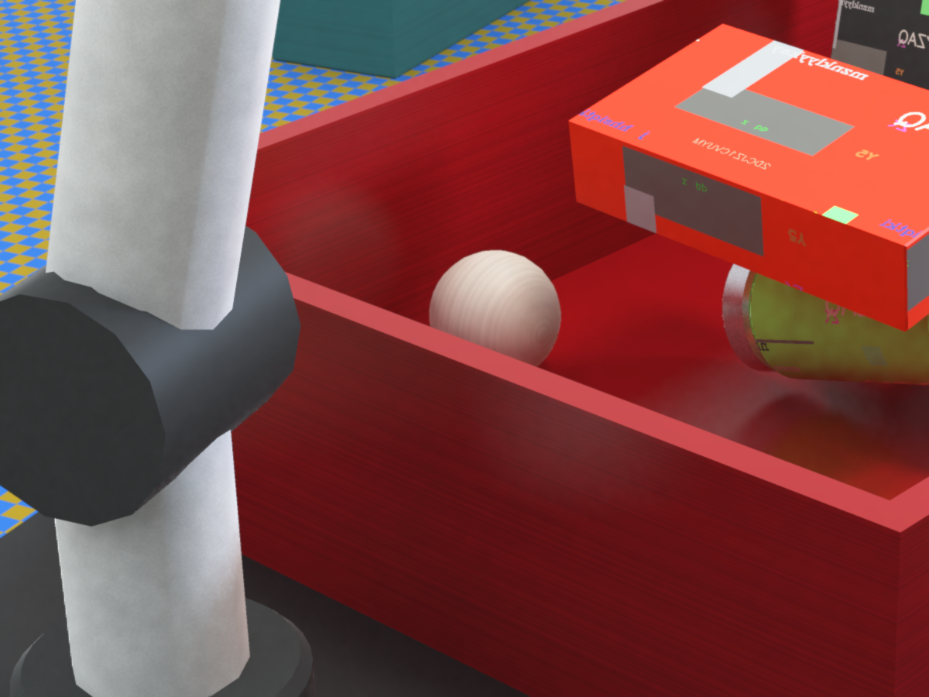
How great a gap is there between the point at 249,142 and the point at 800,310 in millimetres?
347

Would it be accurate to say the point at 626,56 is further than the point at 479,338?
Yes

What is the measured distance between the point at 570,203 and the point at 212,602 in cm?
42.9

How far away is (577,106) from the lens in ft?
3.91

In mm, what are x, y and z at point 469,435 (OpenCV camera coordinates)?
(2, 29, 871)

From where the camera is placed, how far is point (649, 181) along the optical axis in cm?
101.9

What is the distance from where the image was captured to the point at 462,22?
11.561ft

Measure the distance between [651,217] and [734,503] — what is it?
0.848 feet

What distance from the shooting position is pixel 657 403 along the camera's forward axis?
1.09 meters

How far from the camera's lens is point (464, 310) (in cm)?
108.5

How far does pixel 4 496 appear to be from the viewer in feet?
7.79

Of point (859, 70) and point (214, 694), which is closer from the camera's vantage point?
point (214, 694)

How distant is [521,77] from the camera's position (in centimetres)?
115.8

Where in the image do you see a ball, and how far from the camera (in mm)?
[498,305], 1082 mm

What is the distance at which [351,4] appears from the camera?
338.4 centimetres

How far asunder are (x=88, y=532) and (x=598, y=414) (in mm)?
166

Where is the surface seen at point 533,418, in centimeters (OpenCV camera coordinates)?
(2.3, 2.3, 84.4)
